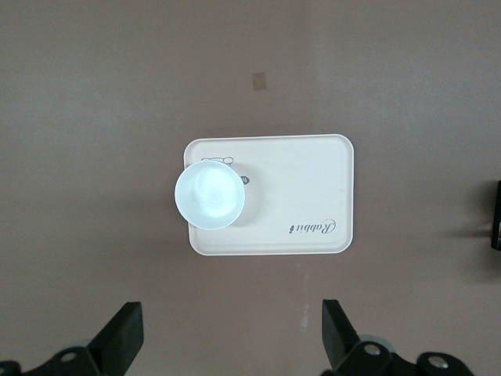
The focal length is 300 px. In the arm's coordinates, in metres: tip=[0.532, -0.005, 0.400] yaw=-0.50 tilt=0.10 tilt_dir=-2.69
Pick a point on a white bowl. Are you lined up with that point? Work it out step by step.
White bowl: pixel (209, 193)
Spot straight below the gripper: (259, 188)
Gap right in the picture ~ -0.091 m
Gap up in the picture ~ -0.006 m
Picture right, in the arm's axes = (cos(yaw), sin(yaw)) = (cos(-0.50), sin(-0.50)) = (0.878, -0.479)
Picture up, in the arm's axes = (-sin(yaw), cos(yaw)) = (0.479, 0.878)
Move = gap right * picture right + gap up * picture up = -0.091 * (0.878, -0.479) + (-0.006) * (0.479, 0.878) = (-0.083, 0.038) m
Target = tip + move = (0.532, -0.005) + (-0.083, 0.038) = (0.449, 0.033) m
Distance to move = sqrt((-0.083)**2 + 0.038**2) = 0.091 m
Lined up (within 0.02 m)? 0.091 >= 0.02, so no
